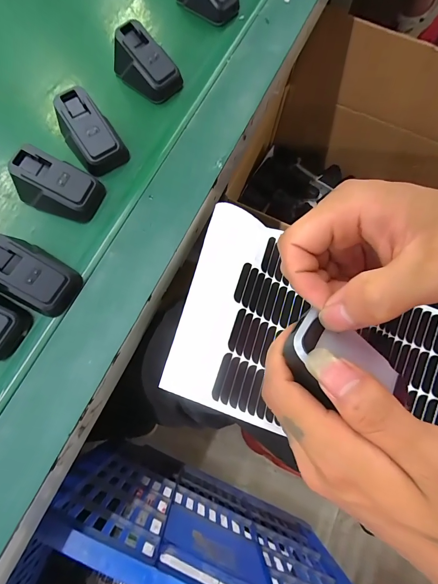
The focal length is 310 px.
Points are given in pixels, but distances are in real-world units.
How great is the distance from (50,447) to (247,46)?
1.345 ft

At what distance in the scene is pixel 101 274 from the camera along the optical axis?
258 mm

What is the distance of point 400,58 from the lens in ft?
1.877

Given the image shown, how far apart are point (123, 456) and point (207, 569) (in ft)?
0.910

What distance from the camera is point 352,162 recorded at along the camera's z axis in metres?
0.856

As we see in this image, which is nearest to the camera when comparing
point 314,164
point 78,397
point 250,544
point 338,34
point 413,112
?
point 78,397

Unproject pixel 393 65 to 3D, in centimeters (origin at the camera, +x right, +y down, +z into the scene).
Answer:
(34.0, -44.2, 59.0)

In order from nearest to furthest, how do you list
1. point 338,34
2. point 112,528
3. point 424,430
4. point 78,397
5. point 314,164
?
point 424,430, point 78,397, point 112,528, point 338,34, point 314,164

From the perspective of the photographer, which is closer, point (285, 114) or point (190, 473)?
point (190, 473)

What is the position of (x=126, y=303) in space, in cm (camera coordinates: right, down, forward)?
(-7.5, 0.9, 25.3)

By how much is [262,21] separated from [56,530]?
54.5 centimetres

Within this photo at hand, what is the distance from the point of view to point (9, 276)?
226 mm

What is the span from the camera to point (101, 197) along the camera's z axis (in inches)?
11.00

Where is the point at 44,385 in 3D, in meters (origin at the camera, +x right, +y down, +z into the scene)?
(-0.133, 0.071, 0.240)

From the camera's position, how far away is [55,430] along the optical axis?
0.231m

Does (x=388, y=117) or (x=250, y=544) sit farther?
(x=388, y=117)

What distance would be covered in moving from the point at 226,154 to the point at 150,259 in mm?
126

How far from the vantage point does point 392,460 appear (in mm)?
133

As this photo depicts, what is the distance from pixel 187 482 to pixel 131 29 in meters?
0.676

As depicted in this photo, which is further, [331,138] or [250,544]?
[331,138]

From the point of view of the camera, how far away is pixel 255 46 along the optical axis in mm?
322

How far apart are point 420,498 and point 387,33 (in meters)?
0.725

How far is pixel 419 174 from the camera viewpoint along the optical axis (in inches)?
31.41
